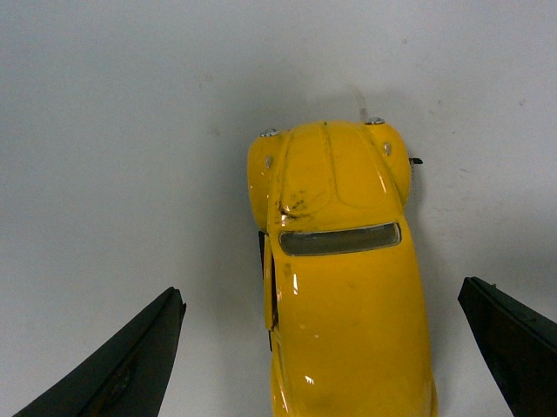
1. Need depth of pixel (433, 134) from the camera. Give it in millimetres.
Approx. 124 millimetres.
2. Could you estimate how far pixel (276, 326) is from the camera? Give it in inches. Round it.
Approx. 4 inches.
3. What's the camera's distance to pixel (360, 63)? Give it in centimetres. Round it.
Approx. 13 centimetres.
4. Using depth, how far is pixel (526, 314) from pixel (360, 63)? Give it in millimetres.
Approx. 97 millimetres.
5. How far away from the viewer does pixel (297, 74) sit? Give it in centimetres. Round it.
Approx. 13 centimetres.
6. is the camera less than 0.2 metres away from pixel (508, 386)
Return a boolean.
True
